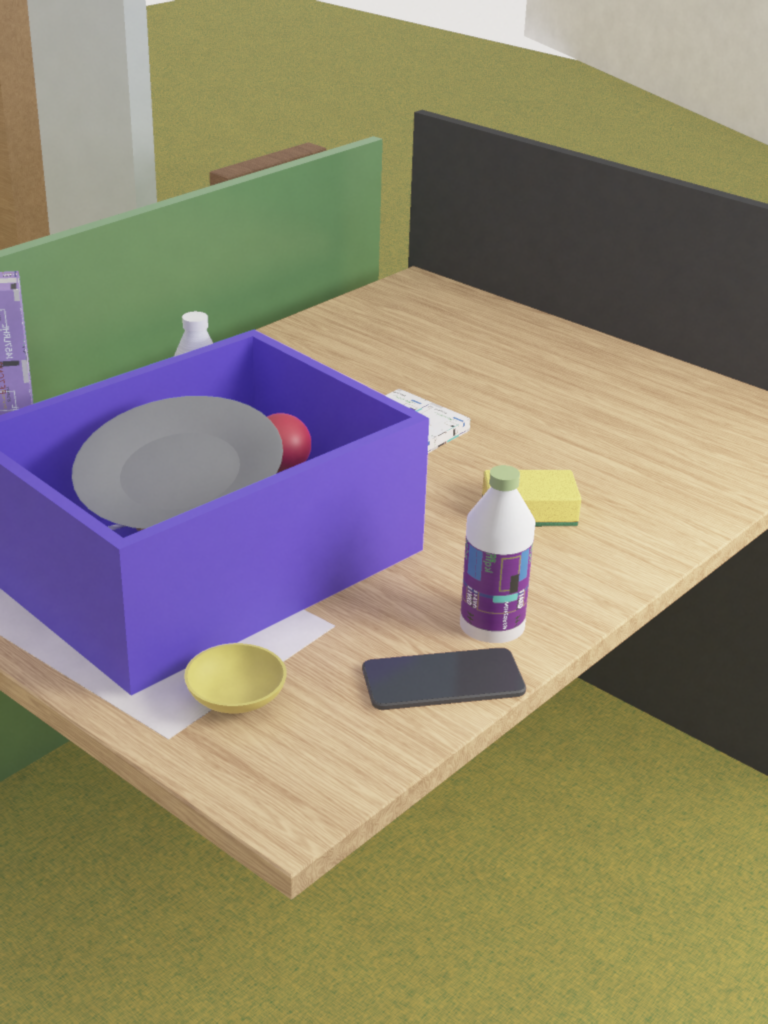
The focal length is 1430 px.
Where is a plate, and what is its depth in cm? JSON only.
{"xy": [174, 458], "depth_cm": 154.4}
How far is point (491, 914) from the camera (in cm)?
201.8
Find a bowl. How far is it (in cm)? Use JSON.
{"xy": [235, 677], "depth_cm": 142.1}
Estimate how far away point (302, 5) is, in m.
6.931
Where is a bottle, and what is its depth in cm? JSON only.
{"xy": [497, 561], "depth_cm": 143.8}
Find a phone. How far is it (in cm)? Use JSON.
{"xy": [442, 678], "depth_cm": 142.4}
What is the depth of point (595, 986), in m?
1.915
